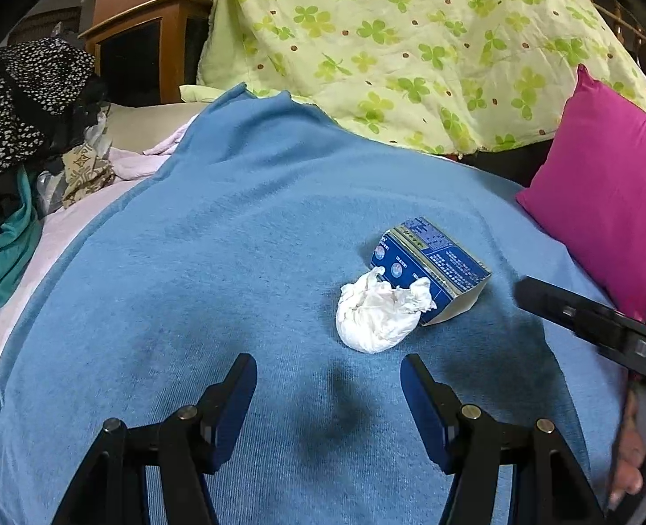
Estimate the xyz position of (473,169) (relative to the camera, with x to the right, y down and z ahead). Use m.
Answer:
(0.391, -0.253, 0.610)

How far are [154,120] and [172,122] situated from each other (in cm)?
7.1

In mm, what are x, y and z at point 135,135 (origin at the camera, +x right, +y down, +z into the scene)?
(-422, -300, 465)

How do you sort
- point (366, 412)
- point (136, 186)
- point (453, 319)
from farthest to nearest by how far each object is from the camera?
point (136, 186)
point (453, 319)
point (366, 412)

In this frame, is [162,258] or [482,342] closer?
[482,342]

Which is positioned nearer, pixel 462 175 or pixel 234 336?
pixel 234 336

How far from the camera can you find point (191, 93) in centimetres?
57.0

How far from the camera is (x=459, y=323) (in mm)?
205

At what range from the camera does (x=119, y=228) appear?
257 millimetres

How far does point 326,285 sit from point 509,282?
0.201m

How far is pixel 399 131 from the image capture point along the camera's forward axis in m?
0.681

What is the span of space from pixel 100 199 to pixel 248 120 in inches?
11.43

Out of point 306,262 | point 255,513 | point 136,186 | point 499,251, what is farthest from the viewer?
point 136,186

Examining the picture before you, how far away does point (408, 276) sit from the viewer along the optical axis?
209mm

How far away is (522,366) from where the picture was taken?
17.3cm

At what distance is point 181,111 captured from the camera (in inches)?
20.63

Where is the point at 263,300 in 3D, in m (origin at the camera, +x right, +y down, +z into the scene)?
(-0.046, 0.029, 0.207)

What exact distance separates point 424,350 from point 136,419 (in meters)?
0.208

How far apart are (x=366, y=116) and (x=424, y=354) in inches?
26.61

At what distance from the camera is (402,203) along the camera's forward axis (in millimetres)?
349

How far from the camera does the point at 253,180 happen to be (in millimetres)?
350

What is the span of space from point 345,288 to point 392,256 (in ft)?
0.179

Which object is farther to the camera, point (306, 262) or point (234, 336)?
point (306, 262)
